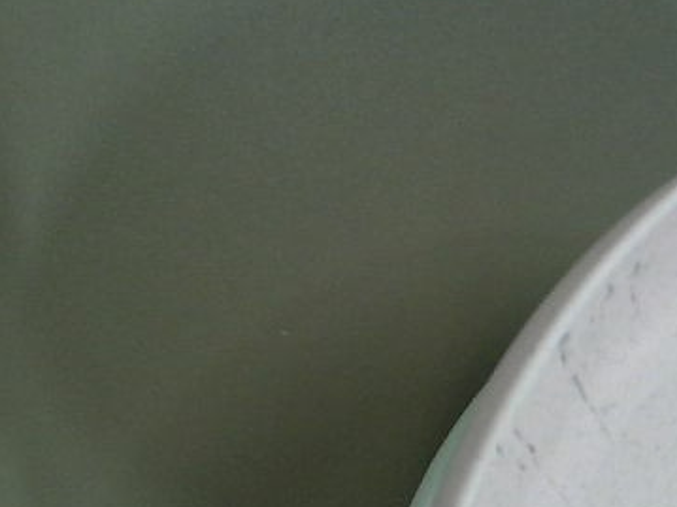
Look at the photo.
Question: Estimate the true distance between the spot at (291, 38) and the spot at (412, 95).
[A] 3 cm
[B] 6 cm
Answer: [A] 3 cm

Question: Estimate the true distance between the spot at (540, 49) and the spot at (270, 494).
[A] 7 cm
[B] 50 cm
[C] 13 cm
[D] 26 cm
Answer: [C] 13 cm

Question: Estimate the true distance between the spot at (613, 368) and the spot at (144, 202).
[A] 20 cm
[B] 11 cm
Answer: [B] 11 cm

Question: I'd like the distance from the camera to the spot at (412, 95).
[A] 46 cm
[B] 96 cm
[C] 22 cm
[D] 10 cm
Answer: [C] 22 cm

